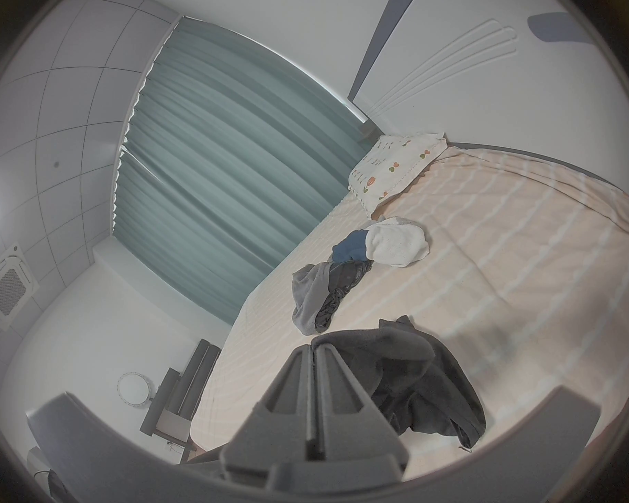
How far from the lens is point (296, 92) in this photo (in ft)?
3.787

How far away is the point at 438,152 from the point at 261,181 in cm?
142.3

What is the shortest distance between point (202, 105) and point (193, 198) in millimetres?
956

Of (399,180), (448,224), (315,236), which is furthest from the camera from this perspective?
(315,236)

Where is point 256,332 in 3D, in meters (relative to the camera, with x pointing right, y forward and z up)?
(-0.338, 0.955, -0.477)

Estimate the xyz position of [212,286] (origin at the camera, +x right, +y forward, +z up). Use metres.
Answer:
(-1.473, 2.317, -0.511)

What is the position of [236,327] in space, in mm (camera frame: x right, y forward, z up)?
(-679, 1407, -664)

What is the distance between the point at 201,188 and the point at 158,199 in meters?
0.726

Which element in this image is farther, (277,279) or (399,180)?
(277,279)

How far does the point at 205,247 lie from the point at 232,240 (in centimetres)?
42.5

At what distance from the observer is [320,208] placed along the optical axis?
1664 mm

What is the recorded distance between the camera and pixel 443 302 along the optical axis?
0.279m

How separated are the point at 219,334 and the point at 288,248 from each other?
2.011m

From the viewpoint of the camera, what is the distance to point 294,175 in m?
1.518

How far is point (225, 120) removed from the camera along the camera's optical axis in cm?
125.9

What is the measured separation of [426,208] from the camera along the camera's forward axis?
1.539ft

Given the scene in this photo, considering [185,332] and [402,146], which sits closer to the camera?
[402,146]

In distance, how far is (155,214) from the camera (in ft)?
5.784

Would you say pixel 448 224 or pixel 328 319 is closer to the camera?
pixel 448 224

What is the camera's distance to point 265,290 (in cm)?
143.2

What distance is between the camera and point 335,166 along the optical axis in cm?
146.3

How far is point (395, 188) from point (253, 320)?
115.4 centimetres

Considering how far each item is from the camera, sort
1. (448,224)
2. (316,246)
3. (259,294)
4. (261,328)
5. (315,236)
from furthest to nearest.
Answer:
(259,294)
(315,236)
(316,246)
(261,328)
(448,224)
